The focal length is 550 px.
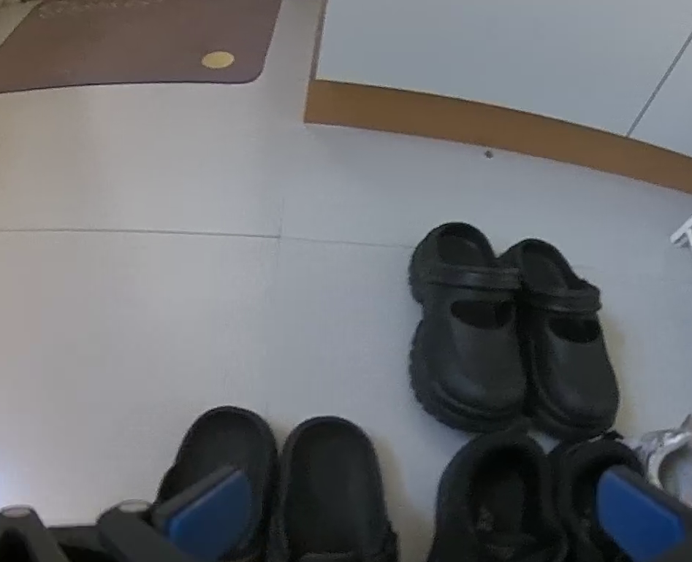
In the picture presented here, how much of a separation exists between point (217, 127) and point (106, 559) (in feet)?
2.495

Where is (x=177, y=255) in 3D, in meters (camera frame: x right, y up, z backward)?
(-0.204, 0.034, -0.634)

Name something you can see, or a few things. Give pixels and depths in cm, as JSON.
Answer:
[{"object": "brown doormat", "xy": [128, 42], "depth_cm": 89.1}, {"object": "floor", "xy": [99, 283], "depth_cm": 59.8}]

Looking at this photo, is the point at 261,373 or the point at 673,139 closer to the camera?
the point at 261,373

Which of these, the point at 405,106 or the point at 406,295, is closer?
the point at 406,295

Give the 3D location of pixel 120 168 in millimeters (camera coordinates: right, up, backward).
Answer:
(-319, 162, -707)

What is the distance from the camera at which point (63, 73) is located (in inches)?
32.61

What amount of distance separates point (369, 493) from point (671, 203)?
2.474ft

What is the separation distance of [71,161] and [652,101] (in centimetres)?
85.8

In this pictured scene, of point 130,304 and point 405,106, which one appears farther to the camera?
point 405,106

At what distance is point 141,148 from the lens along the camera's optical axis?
73.4 cm

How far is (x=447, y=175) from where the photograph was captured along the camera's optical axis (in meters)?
0.774

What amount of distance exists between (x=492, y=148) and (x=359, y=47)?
283mm

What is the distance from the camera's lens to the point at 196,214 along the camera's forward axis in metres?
0.674

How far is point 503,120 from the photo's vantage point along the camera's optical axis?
77.3cm

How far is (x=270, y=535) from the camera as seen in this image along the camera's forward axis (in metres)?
0.406

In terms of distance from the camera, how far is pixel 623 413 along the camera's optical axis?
1.911 feet

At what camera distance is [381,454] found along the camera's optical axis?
52.4 cm
